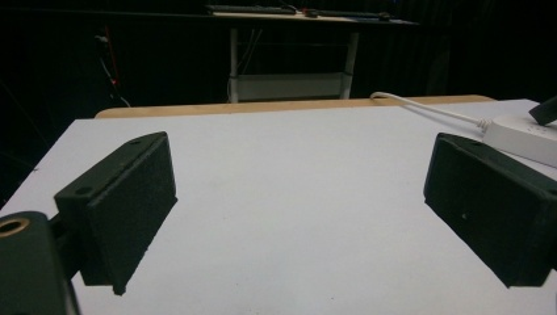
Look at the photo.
Prompt: Tell me how far into the scene point column 183, row 113 sits, measured from the camera.
(A) 90.7 centimetres
(B) 340.6 centimetres
(C) 46.8 centimetres
(D) 175.8 centimetres
Response: (C)

Prompt: How far is the strip seen at column 524, row 134 located from point column 93, row 141?
(A) 77.5 centimetres
(B) 51.1 centimetres
Response: (B)

Prompt: What's the z-distance of point column 95, row 101 from the camera?
(A) 1138.1 centimetres
(B) 272.6 centimetres
(C) 133.4 centimetres
(D) 557.0 centimetres
Response: (C)

Prompt: The strip seen at column 524, row 134 is less than 50 centimetres from camera, true?
(A) No
(B) Yes
Response: (B)

Prompt: Which of these two is further from the camera: point column 93, row 141, point column 501, row 252?
(A) point column 501, row 252
(B) point column 93, row 141
Response: (B)

Prompt: Tell me the distance from the viewpoint to point column 409, row 30.
(A) 35.8 centimetres
(B) 136.4 centimetres
(C) 69.9 centimetres
(D) 266.4 centimetres
Response: (B)

Prompt: Between point column 491, row 91 and point column 183, row 113, how far is it?
(A) 228.2 centimetres
(B) 485.4 centimetres
(C) 50.4 centimetres
(D) 107.3 centimetres
Response: (D)

